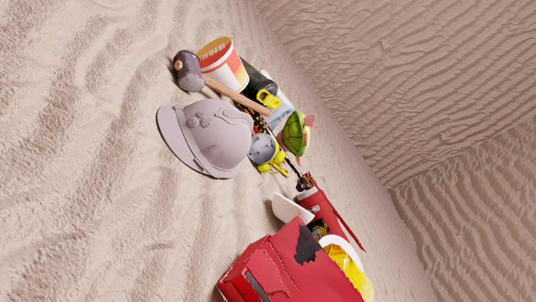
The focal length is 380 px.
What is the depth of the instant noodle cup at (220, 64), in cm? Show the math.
Edges: (214, 39), (239, 93)
True span across the line of sight ≈ 16.2 cm
Span in the image = √((239 − 214)² + (93 − 39)²) = 60 px
Distance = focal length × true span ÷ span in the image = 380 × 16.2 ÷ 60 = 102.6 cm
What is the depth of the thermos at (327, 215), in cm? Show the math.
Edges: (313, 186), (348, 241)
True span across the line of sight ≈ 19.7 cm
Span in the image = √((348 − 313)² + (241 − 186)²) = 65 px
Distance = focal length × true span ÷ span in the image = 380 × 19.7 ÷ 65 = 115.2 cm
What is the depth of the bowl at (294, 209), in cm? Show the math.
Edges: (272, 199), (310, 222)
True span across the line of sight ≈ 11.1 cm
Span in the image = √((310 − 272)² + (222 − 199)²) = 44 px
Distance = focal length × true span ÷ span in the image = 380 × 11.1 ÷ 44 = 95.9 cm
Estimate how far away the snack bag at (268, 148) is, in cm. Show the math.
Edges: (247, 155), (284, 155)
True span across the line of sight ≈ 11.2 cm
Span in the image = 284 − 247 = 37 px
Distance = focal length × true span ÷ span in the image = 380 × 11.2 ÷ 37 = 115.0 cm
